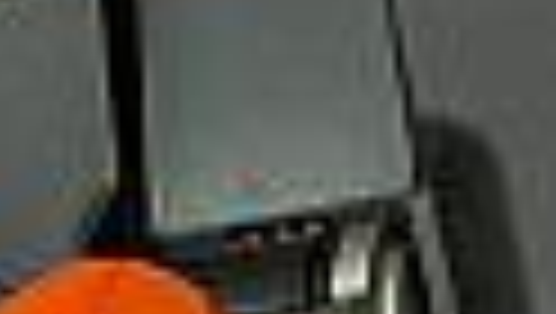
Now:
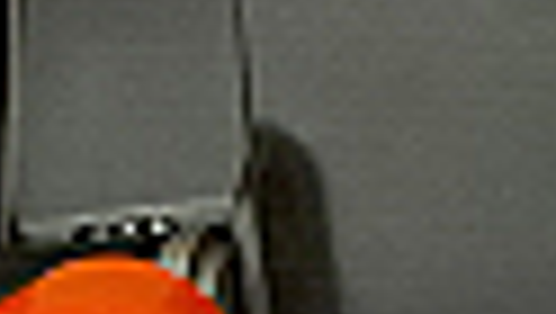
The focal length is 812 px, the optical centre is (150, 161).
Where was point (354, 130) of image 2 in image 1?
[530, 111]
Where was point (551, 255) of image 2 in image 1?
out of view
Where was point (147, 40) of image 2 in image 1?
[287, 34]
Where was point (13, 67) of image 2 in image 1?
[147, 72]
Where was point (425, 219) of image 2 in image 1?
out of view
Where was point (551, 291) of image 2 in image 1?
out of view
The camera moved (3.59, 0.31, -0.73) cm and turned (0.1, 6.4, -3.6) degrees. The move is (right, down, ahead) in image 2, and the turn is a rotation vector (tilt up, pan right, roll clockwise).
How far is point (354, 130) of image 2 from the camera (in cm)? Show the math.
In image 1: (530, 111)
Lens distortion: small
With the camera's turn undone = (530, 111) rotated by (-0.1, -6.4, 3.6) degrees = (427, 135)
Parallax in x = 427 - 354 = 73 px
Pixels from centre = 427 - 150 = 277 px
Depth = (focal length * move right - pixels from centre * move ahead) / parallax = (812 * 3.59 - 277 * (-0.73)) / 73 = (2915.08 - (-202.21)) / 73 = 3117.29 / 73 = 42.7 cm
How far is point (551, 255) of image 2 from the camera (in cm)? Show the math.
In image 1: out of view, so can't triangulate
Depth ~ 37.6 cm
